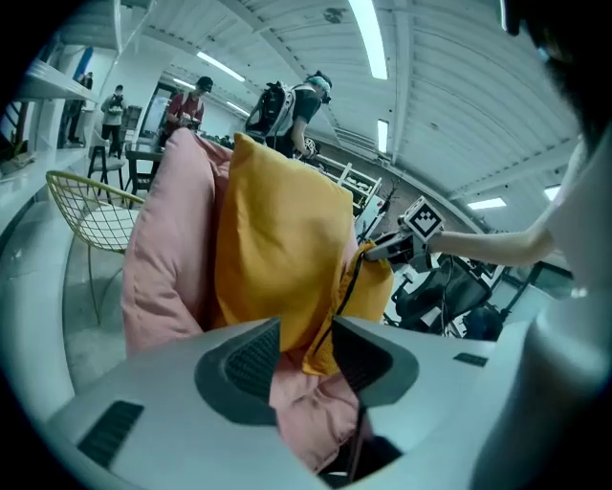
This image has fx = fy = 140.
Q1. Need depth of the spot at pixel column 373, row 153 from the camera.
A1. 337.8 cm.

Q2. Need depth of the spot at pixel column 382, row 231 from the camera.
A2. 386.7 cm.

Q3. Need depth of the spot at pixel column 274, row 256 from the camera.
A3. 26.4 cm.

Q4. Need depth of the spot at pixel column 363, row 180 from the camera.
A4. 366.9 cm.

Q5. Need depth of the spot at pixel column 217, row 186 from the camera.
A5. 28.1 cm.

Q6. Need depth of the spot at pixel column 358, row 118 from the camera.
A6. 259.0 cm.

